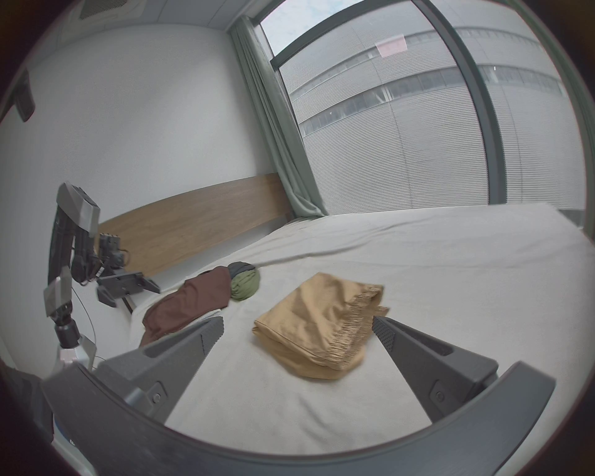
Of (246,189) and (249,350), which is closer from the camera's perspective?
(249,350)

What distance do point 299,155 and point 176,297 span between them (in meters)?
1.25

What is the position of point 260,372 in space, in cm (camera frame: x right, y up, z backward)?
(-6.9, -25.0, -24.4)

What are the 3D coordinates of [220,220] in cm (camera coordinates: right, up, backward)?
(-52.4, 12.3, -104.3)

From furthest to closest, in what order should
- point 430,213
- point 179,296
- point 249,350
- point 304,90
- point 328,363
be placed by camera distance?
point 304,90 > point 430,213 > point 179,296 > point 249,350 > point 328,363

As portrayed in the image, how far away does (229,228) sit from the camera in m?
1.09

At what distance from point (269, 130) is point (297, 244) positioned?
1078mm

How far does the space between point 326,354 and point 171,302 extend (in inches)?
22.67

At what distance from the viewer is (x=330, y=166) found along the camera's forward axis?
1.21 meters

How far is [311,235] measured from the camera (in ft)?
3.06

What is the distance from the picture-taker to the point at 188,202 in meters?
0.89

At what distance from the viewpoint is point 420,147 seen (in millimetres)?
787

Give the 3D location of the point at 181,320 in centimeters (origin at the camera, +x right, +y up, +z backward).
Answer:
(-36.6, -25.9, -40.6)

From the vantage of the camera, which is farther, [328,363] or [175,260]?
[175,260]

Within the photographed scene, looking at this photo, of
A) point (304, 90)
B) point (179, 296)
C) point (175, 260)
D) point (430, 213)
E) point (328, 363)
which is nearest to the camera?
point (328, 363)

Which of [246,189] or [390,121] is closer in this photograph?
[390,121]

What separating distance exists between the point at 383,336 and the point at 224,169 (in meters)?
1.32

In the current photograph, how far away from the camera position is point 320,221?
47.40 inches

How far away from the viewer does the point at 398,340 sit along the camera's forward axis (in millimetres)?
64

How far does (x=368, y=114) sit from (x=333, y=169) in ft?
1.60

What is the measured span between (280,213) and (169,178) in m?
0.92

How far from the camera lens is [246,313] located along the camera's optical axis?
0.43m

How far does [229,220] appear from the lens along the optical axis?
3.579 ft
